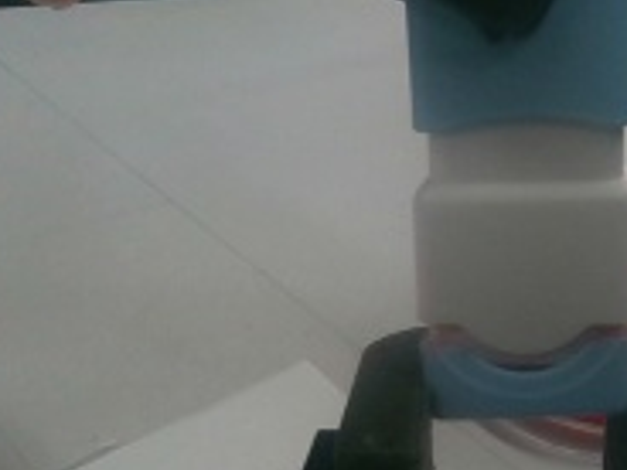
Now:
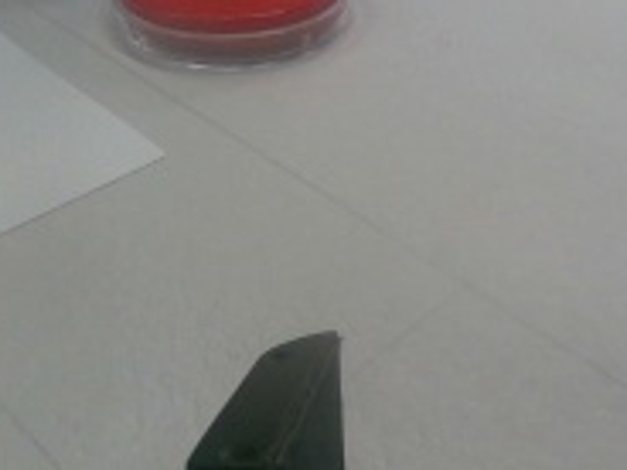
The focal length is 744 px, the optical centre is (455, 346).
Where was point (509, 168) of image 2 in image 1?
out of view
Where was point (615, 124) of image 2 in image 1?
out of view
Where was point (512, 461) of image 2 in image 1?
out of view
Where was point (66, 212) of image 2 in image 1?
out of view
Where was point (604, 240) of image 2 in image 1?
out of view
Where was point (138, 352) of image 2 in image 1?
out of view
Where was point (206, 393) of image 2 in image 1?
out of view
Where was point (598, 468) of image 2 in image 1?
out of view
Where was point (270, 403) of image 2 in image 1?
on the gripper
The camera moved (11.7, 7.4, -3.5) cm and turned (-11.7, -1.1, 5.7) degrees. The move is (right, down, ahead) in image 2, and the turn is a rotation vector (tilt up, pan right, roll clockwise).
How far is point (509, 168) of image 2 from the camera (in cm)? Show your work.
Same point in image 1: out of view, so can't triangulate
Estimated depth: about 21.0 cm
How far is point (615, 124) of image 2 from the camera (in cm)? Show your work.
Same point in image 1: out of view, so can't triangulate
Estimated depth: about 22.8 cm
